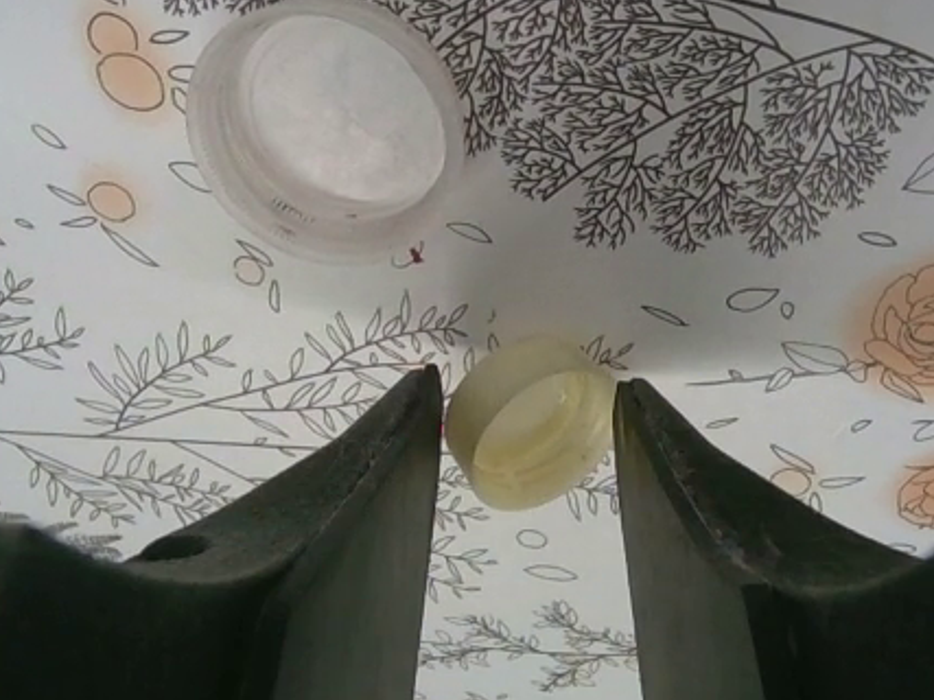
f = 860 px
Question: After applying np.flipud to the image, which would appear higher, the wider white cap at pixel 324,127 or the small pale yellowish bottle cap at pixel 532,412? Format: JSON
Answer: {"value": "the small pale yellowish bottle cap"}

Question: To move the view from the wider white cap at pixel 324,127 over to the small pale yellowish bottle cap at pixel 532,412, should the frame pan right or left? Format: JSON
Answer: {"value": "right"}

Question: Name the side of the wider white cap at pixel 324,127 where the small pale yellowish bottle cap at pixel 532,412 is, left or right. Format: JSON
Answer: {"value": "right"}

